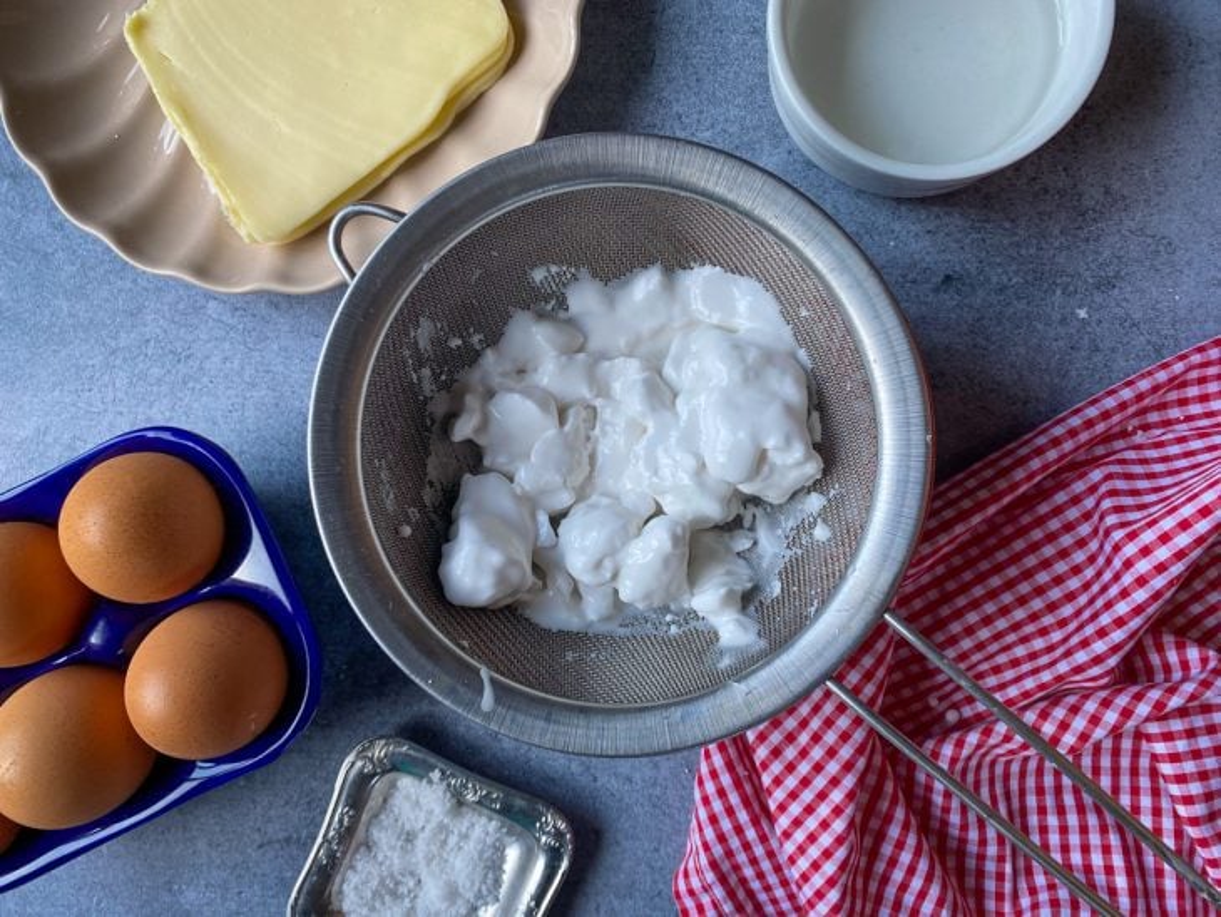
| the stainless steel rim seen at x=865, y=330 width (real) | 0.157m |
| the mesh of sieve seen at x=480, y=317 width (real) | 0.138m |
| the brown egg seen at x=143, y=527 width (real) | 0.045m |
| the metal sieve seen at x=470, y=310 width (real) | 0.160m |
